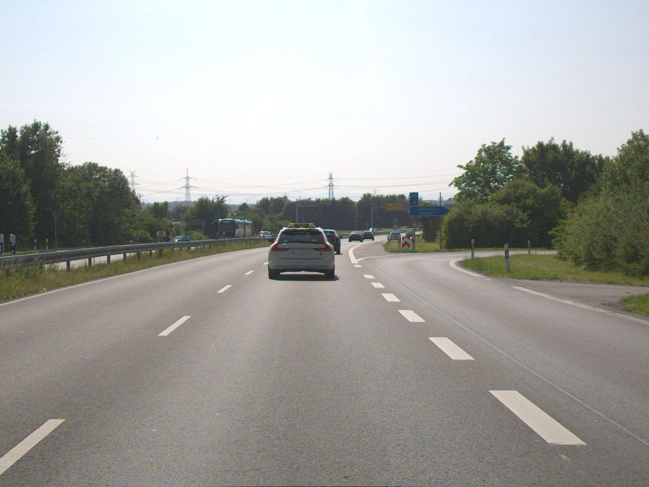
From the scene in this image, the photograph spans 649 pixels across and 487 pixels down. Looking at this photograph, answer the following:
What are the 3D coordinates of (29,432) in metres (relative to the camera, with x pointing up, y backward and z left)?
(-1.38, -10.21, 2.17)

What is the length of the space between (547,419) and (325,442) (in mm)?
2082

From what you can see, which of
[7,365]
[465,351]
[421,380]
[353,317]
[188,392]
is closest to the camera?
[188,392]

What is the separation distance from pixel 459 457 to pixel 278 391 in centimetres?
375

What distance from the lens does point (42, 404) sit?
38.2 ft

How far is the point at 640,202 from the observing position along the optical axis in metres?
57.1

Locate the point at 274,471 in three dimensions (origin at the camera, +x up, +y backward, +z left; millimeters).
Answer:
(-1401, -8598, 307)

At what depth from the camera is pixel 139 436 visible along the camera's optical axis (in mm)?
9921

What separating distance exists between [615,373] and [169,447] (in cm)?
660

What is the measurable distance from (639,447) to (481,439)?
3.62 ft

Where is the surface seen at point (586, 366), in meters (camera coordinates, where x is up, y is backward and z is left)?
(-1.34, -15.20, -2.86)

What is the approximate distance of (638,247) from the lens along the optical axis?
2105 inches

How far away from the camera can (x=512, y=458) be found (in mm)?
9005

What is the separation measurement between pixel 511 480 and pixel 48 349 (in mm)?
9328

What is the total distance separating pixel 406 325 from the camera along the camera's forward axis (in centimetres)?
2109

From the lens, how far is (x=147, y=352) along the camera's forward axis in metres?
16.3

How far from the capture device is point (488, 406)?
11840 millimetres

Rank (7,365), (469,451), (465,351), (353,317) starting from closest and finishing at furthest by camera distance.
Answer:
(469,451), (7,365), (465,351), (353,317)

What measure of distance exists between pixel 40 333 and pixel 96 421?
27.7ft

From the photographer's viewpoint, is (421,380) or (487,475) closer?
(487,475)

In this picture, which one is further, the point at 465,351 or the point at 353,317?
the point at 353,317

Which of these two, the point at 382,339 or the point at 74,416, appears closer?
the point at 74,416

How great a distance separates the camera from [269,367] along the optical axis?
14720mm
